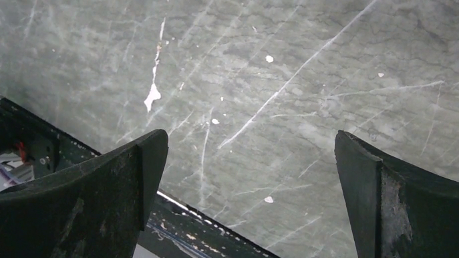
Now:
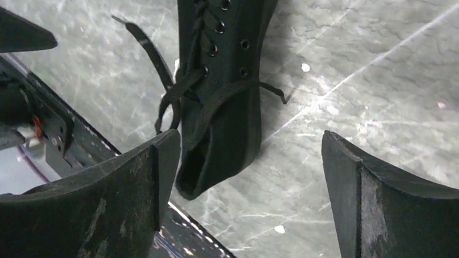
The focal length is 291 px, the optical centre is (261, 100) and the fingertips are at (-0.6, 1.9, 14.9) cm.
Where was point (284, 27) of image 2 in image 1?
[246, 26]
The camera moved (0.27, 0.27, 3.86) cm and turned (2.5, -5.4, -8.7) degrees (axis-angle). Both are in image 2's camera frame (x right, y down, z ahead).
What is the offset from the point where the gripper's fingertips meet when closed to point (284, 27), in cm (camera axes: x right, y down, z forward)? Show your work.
In image 1: (246, 26)
Lens distortion: small
Corrected for the turn = (246, 26) rotated by (-2.5, 5.4, 8.7) degrees = (284, 40)
Parallax in y = 40 - 27 = 13 px
Pixels from centre = 40 - 100 = -60 px
Depth = (focal length * move down - pixels from centre * move ahead) / parallax = (291 * 0.27 - (-60) * 3.86) / 13 = (78.57 - (-231.6)) / 13 = 310.17 / 13 = 23.9 cm
Right of the camera = (x - centre x) * depth / focal length = (284 - 261) * 23.9 / 291 = 1.9 cm
Down from the camera = (y - centre y) * depth / focal length = (27 - 100) * 23.9 / 291 = -6.0 cm
From the fingertips = (right, down, depth) - fingertips = (1.9, -6.0, 23.9) - (-0.6, 1.9, 14.9) = (2.5, -7.9, 9.0) cm
If I closed now, would that point be between the fingertips? no
